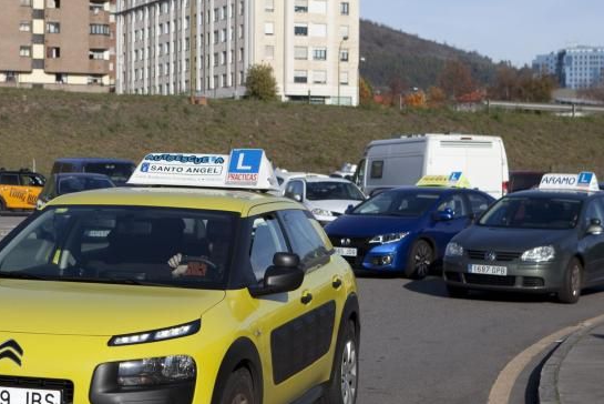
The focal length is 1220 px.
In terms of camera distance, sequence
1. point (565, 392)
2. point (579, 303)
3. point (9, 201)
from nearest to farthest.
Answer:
point (565, 392) < point (579, 303) < point (9, 201)

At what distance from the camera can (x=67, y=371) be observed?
18.3ft

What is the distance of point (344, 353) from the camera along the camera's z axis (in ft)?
27.9

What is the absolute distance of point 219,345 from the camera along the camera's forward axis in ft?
19.6

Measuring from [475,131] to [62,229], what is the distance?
239ft

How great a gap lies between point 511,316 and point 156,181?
7.27 m

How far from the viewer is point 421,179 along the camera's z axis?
92.0ft

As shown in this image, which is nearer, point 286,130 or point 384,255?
point 384,255

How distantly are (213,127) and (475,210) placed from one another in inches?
1938

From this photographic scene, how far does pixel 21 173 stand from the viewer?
43.0 metres

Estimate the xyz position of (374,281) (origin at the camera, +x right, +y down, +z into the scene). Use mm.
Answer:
(1142, 1263, 19512)

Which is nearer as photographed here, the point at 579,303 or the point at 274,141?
the point at 579,303

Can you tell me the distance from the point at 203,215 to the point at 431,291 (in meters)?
11.4

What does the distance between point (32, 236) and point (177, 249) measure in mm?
932

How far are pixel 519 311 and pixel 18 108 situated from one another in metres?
56.9

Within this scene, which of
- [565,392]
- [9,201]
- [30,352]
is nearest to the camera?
[30,352]

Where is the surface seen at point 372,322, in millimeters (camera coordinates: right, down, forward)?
(825, 1406, 14308)

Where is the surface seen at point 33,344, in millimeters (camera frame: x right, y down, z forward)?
(-1258, 670, 5636)

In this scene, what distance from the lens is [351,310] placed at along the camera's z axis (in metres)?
8.67

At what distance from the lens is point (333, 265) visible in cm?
854

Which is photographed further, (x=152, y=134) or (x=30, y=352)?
(x=152, y=134)

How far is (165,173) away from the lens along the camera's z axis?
9588 millimetres

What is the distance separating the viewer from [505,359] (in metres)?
11.8
